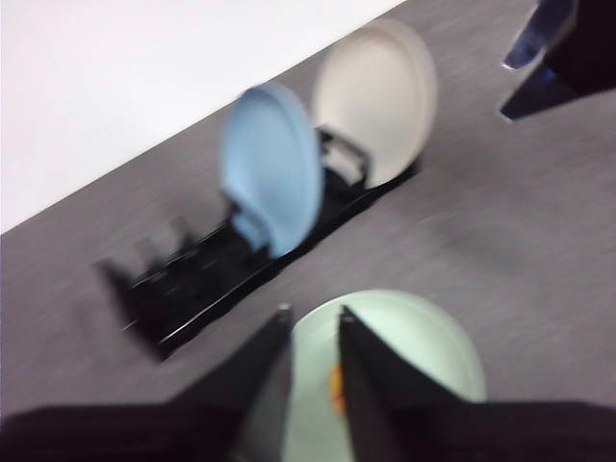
What margin of depth does the point at (487,110) have over the plate at (414,337) in cm? Round it.

The depth gap between the plate at (414,337) and the farther point at (487,110) is 22 cm.

Depth comparison between the point at (200,31) and the point at (253,179): which is farther?

Seen from the camera, of the point at (200,31) and the point at (253,179) the further one is the point at (200,31).

What's the z-distance of the point at (427,183) from the camera in cm? Round it.

The distance from the camera to the point at (427,183) is 59 cm.

